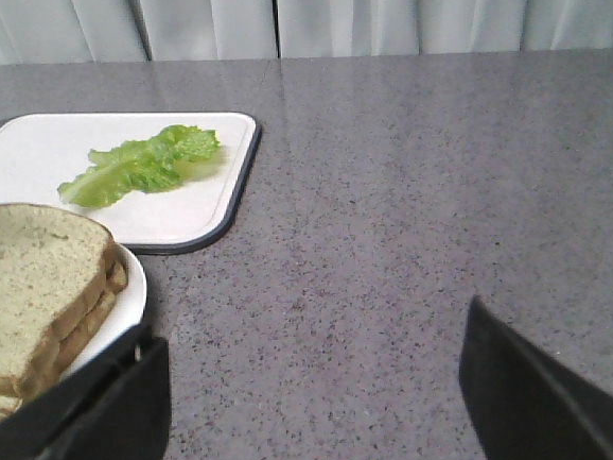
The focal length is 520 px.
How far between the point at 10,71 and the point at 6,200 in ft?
1.237

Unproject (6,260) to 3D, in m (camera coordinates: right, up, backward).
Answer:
(-0.199, -0.020, -0.349)

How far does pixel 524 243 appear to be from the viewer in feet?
1.357

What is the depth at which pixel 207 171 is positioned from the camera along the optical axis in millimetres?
510

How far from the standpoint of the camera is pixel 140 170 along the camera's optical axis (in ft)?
1.618

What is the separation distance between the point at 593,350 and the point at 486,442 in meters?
0.272

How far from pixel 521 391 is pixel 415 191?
0.398 metres

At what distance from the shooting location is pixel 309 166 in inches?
20.50

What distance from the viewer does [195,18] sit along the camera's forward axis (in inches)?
29.01

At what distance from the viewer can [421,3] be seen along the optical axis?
69.8cm

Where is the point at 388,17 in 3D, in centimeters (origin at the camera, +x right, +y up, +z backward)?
(11.2, 28.9, -70.8)

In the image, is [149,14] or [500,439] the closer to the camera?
[500,439]

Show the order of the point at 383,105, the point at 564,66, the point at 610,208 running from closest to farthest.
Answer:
1. the point at 610,208
2. the point at 383,105
3. the point at 564,66

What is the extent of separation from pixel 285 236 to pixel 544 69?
1.470 feet

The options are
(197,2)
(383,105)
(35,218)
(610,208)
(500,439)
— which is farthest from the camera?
(197,2)

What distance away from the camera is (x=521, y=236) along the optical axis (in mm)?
421

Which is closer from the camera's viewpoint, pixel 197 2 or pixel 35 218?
pixel 35 218

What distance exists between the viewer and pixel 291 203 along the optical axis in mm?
472

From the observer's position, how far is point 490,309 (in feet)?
1.191

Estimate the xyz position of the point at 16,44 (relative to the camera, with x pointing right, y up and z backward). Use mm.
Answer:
(-430, 275, -769)

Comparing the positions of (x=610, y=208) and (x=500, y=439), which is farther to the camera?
(x=610, y=208)

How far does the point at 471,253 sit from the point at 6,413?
12.93 inches

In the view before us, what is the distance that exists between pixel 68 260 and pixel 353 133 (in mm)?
325
